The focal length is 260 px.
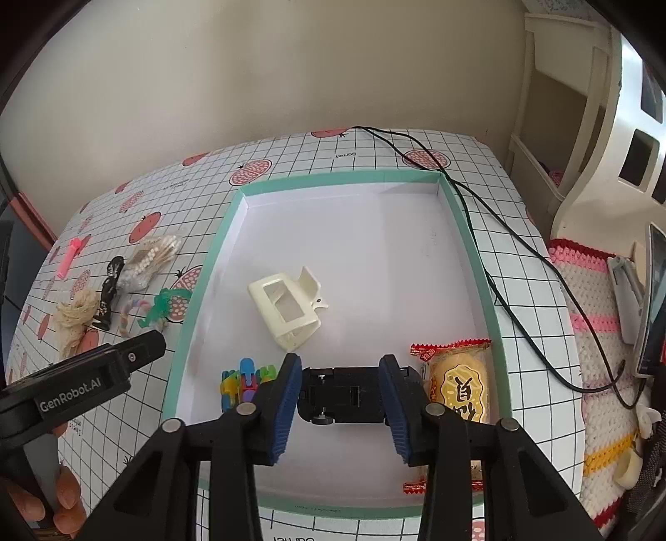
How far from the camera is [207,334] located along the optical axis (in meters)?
0.203

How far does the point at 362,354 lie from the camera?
17.9cm

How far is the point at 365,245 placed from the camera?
231 mm

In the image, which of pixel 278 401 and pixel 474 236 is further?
pixel 474 236

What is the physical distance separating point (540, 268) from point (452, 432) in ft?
0.744

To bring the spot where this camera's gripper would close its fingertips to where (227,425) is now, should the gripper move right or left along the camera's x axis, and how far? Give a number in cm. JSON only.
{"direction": "left", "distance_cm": 3.5}

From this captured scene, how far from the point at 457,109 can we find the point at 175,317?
0.553 metres

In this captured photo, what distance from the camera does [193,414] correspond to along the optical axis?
16.6 cm

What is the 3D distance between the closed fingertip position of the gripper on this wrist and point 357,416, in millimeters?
36

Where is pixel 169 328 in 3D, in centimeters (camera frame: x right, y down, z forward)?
(-16.7, 3.5, 21.4)

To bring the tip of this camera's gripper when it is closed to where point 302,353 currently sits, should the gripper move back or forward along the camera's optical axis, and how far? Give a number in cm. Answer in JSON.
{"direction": "forward", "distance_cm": 5.6}

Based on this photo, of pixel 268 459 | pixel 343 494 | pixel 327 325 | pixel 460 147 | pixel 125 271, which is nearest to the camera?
pixel 268 459

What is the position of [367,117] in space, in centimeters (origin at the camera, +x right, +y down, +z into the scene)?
(5.8, -33.9, 40.4)

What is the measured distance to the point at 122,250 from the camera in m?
0.305

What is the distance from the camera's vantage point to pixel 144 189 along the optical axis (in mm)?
413

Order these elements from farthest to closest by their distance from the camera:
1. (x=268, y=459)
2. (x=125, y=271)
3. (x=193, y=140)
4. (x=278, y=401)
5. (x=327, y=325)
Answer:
1. (x=193, y=140)
2. (x=125, y=271)
3. (x=327, y=325)
4. (x=278, y=401)
5. (x=268, y=459)

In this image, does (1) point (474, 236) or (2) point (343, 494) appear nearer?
(2) point (343, 494)

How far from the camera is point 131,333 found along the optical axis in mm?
214

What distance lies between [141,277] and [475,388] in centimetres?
33.1

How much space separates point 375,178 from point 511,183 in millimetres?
201

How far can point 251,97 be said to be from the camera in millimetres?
379

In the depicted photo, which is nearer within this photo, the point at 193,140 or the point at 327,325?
the point at 327,325

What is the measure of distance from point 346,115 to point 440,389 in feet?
1.591

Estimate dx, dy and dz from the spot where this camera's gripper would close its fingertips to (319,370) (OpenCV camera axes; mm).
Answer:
(-12, 10, 22)

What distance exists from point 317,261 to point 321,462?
0.164 m

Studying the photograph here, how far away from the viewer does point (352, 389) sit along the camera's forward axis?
14.1cm

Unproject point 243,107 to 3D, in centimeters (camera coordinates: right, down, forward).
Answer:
(-19.2, -38.3, 39.7)
